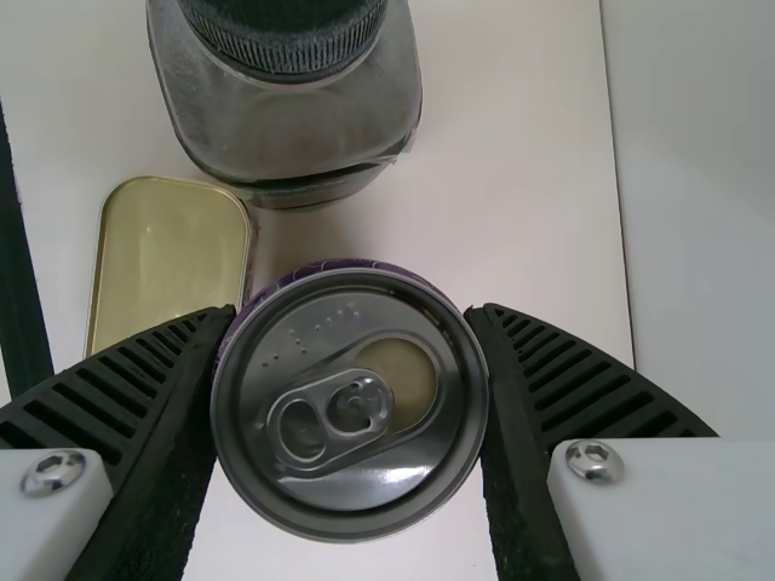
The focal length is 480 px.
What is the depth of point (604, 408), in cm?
7.9
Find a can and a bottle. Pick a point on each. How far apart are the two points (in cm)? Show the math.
Can: pixel (348, 406), depth ≈ 9.2 cm
Bottle: pixel (294, 96), depth ≈ 10.0 cm
Offset across the image ≈ 6.4 cm
Depth offset = 10.0 − 9.2 = 0.8 cm
Straight-line distance = √(offset across the image² + depth offset²) = √(6.4² + 0.8²) = 6.4 cm
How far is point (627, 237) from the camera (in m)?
0.27
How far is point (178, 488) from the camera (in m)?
0.08
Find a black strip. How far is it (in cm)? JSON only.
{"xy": [22, 327], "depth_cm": 21.8}
